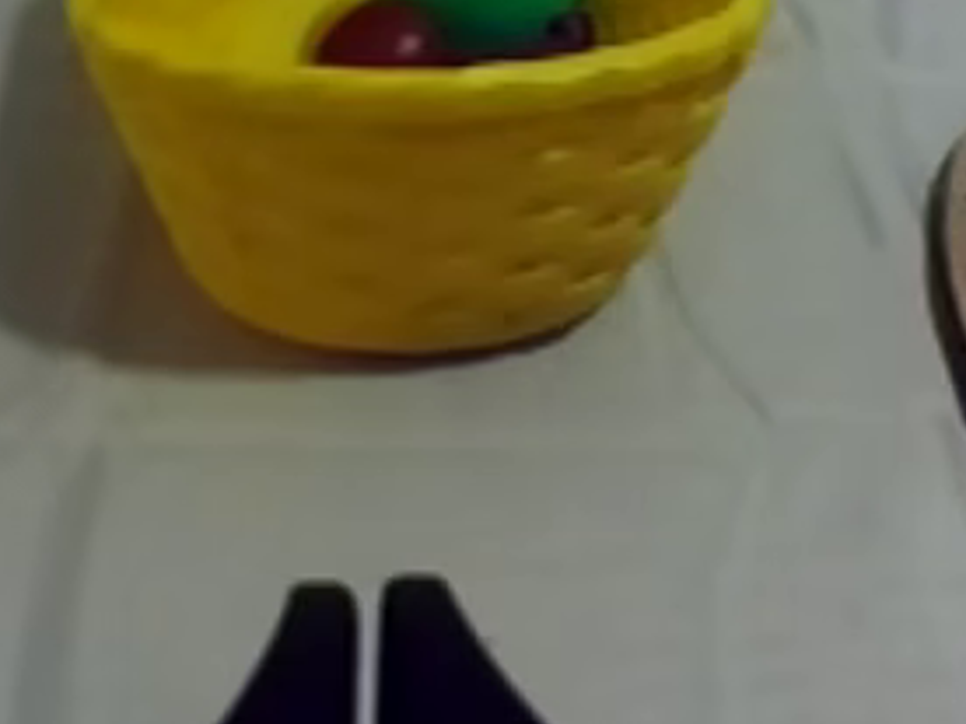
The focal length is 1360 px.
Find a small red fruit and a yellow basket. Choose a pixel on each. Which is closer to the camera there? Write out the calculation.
Small red fruit: at (379, 22), depth: about 41.9 cm
Yellow basket: at (414, 211), depth: about 32.9 cm
Comparison: 32.9 < 41.9
Closer: yellow basket
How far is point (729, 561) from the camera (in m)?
0.335
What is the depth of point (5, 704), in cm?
30.4
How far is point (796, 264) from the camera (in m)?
0.412
